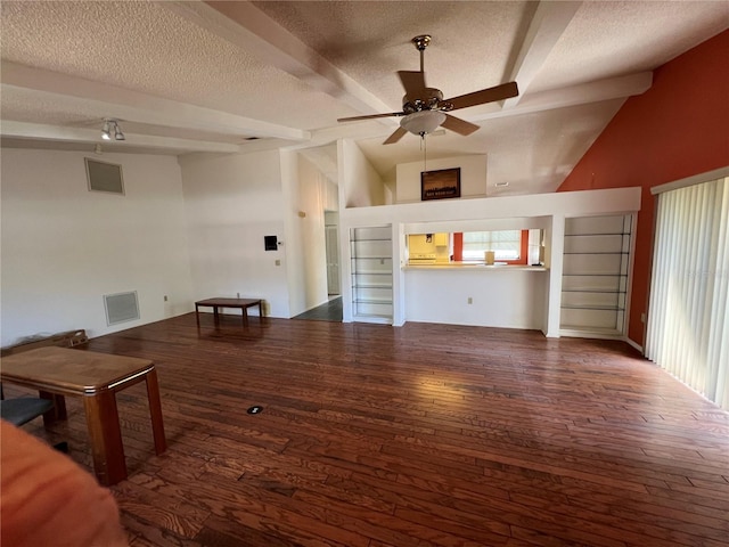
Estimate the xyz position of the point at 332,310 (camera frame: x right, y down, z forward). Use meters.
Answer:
(-0.72, 0.82, 6.67)

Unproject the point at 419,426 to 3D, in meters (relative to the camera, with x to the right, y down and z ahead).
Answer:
(0.45, 1.24, 2.44)

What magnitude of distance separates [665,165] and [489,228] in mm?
2055

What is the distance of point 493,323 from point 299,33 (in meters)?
4.70

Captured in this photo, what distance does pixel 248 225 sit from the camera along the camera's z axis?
6.14m

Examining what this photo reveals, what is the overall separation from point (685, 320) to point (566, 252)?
5.68ft

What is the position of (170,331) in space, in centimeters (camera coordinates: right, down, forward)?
(-346, 103, 536)

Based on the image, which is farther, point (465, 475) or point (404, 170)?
point (404, 170)

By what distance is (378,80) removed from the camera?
3443 mm

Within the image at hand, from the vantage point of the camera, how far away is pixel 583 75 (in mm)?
3592

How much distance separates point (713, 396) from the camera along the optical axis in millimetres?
2680

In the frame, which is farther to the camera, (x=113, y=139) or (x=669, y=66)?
(x=113, y=139)

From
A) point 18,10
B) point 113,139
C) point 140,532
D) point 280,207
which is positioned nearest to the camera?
point 140,532

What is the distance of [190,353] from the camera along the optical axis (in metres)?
4.23

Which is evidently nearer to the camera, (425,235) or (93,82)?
(93,82)

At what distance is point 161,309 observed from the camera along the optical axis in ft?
20.1

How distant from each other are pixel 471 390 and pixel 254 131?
455 centimetres

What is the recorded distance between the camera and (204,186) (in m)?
6.38

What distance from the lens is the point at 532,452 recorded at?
2107 mm

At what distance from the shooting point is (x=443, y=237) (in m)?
5.93

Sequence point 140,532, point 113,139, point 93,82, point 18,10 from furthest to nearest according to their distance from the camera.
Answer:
point 113,139
point 93,82
point 18,10
point 140,532

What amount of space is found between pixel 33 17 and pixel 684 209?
5.76 meters

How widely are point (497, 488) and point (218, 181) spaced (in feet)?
22.0
